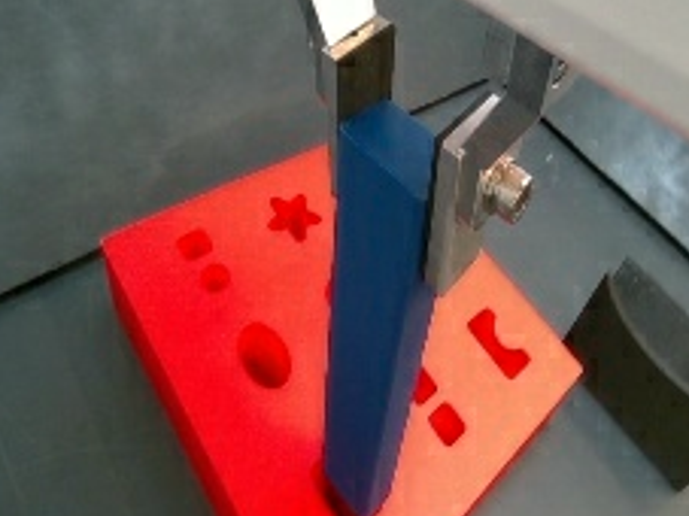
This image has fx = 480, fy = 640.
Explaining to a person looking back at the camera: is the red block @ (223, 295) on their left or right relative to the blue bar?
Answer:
right
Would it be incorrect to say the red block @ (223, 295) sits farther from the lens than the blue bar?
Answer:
no
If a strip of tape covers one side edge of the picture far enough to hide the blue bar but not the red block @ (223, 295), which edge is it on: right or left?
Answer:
right
